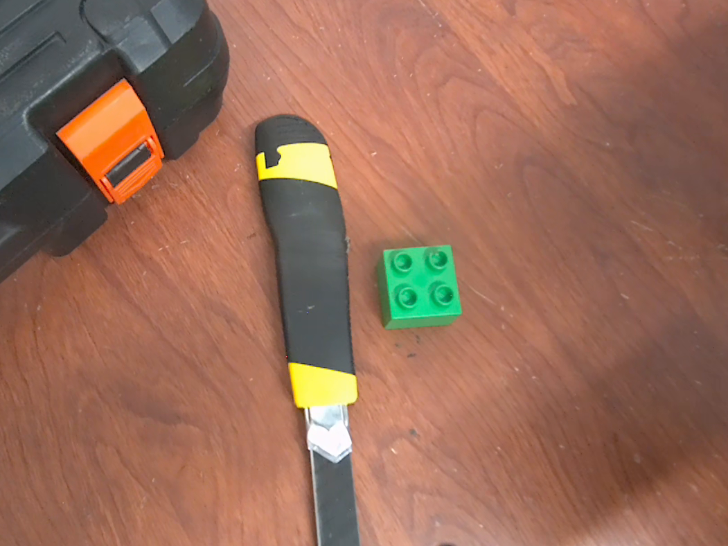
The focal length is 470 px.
The spot at 78,196 has a depth from the camera of 7.4 in.
Between the spot at 395,428 and the spot at 286,398, the distance is 2.1 in.
The spot at 302,409 and the spot at 143,338 sit about 3.4 in from each other.
The camera's distance to the spot at 302,409 comes out to 8.6 in.
The spot at 41,528 sits 7.2 in from the camera.
The distance between the lens and the spot at 409,542 is 8.2 in.
